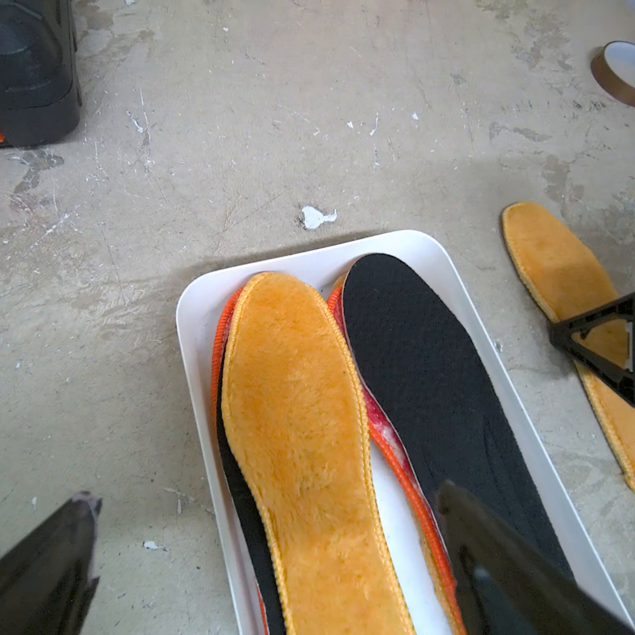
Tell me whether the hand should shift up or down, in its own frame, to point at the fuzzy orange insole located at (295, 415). down
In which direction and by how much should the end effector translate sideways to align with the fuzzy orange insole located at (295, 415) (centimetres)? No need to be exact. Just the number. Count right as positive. 1
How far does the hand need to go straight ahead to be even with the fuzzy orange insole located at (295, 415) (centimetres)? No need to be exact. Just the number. 9
